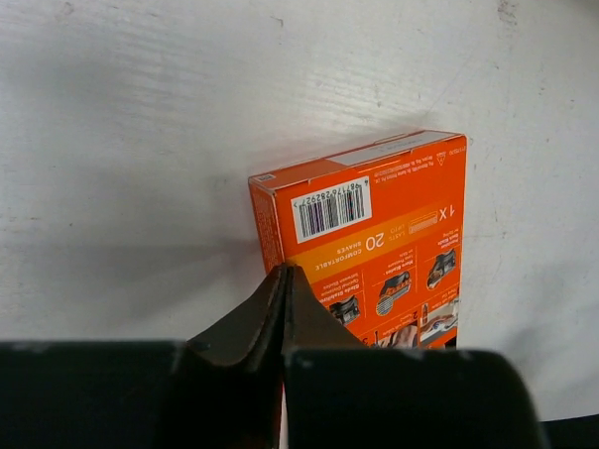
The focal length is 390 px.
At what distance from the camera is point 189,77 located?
13.5 cm

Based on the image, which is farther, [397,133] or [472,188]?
[472,188]

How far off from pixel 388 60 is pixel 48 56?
0.423ft

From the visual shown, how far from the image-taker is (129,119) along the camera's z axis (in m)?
0.129

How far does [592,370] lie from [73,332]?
51.2 cm

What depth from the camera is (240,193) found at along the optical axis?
0.157 metres

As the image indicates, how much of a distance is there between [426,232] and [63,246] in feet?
0.473

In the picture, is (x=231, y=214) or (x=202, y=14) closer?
(x=202, y=14)

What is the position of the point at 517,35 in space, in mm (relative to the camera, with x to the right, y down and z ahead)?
(117, -102, 207)

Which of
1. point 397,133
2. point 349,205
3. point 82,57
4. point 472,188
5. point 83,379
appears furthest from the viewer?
point 472,188

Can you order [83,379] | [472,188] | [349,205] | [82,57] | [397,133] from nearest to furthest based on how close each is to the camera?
[83,379] < [82,57] < [349,205] < [397,133] < [472,188]

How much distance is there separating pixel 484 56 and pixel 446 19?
0.113ft

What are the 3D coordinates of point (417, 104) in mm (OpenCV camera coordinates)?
(57, -58, 187)

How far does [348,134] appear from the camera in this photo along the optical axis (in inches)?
6.83

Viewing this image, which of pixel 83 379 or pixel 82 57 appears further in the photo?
pixel 82 57

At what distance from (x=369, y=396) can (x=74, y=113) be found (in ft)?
0.418

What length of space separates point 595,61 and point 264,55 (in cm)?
23.5

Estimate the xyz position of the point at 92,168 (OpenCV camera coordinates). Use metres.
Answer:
(-0.068, -0.019, 0.128)

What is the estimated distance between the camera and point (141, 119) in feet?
0.430

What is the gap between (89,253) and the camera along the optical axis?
0.136 meters

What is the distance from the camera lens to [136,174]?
0.135 meters

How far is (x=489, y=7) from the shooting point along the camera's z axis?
0.191 m

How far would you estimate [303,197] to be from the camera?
0.141m
